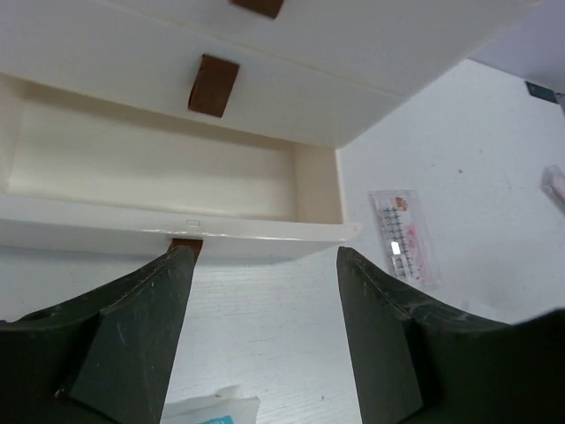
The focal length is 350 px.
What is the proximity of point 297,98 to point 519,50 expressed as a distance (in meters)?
0.588

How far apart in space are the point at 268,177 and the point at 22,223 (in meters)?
0.207

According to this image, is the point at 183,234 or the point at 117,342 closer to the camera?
the point at 117,342

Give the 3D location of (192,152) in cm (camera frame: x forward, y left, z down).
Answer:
(31.5, 7.5, -5.7)

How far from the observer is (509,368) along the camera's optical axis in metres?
0.045

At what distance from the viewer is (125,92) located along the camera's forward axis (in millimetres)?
207

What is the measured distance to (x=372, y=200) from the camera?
39.5 centimetres

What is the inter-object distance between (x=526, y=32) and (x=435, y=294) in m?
0.467

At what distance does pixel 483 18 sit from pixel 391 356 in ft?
0.561

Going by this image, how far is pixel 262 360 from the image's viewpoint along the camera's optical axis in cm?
28.8

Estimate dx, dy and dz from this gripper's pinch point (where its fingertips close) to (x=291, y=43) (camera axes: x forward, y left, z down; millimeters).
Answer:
(26, -13, -104)

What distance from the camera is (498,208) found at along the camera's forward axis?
1.638ft

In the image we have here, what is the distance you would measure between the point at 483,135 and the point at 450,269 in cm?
25.3

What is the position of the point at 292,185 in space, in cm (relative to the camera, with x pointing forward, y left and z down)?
(35.0, -1.7, -3.0)

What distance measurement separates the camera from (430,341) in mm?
60

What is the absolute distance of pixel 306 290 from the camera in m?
0.325

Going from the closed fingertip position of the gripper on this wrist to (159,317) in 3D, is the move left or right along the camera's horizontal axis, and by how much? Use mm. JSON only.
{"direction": "left", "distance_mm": 31}

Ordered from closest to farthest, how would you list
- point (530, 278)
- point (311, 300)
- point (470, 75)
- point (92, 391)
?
point (92, 391) → point (311, 300) → point (530, 278) → point (470, 75)

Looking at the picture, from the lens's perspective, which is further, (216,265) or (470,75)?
(470,75)

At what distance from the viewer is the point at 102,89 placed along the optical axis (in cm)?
20.4

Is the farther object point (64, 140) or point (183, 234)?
point (64, 140)

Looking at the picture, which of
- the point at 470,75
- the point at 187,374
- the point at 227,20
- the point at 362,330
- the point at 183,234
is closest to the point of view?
the point at 362,330

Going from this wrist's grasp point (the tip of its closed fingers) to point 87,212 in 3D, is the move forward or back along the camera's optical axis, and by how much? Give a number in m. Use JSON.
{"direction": "forward", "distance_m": 0.046}

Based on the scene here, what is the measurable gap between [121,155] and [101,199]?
0.138 feet

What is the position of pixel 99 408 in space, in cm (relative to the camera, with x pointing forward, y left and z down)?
(7.6, 3.9, 4.3)

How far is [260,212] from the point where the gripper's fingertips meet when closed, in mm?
179

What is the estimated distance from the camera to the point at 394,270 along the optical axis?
37.8cm
